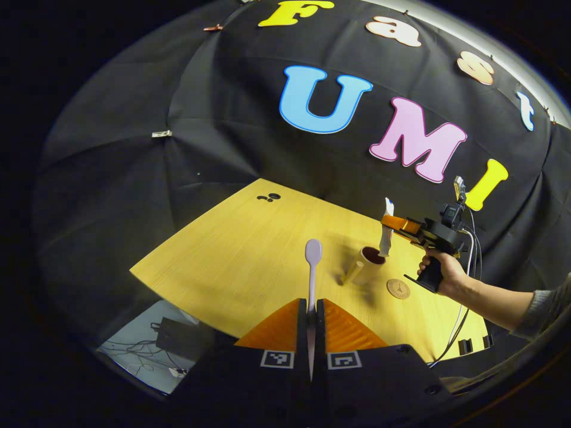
Tell me whether point x=320, y=312 is closer to the camera than the coaster at x=398, y=288. Answer yes or no.

yes

What's the depth to the cup at x=367, y=265? No need to be exact. Tell me briefly.

436 millimeters or so.

Estimate how far the cup at x=367, y=265 lies from point x=234, y=208 in the physical scene. No need to be exact. Tell me briefly.

Estimated: 485 millimeters.

Where along the depth axis is the table at x=232, y=262, counting from the camera? No need to be exact. Tell me briefly.

About 460 millimeters.

quick q: point x=328, y=161 under 400 millimeters from the cam? Answer yes or no.

no

I want to know how far point x=293, y=204 is from the camera. No need to be exact. Tell me briefly.

Close to 789 millimeters.

How much distance separates the camera from point x=385, y=276? No need to be exact. Tell me briefly.

About 517 millimeters.

closer to camera: point x=371, y=203 or point x=280, y=78? Tell me briefly.

It looks like point x=280, y=78 is nearer.

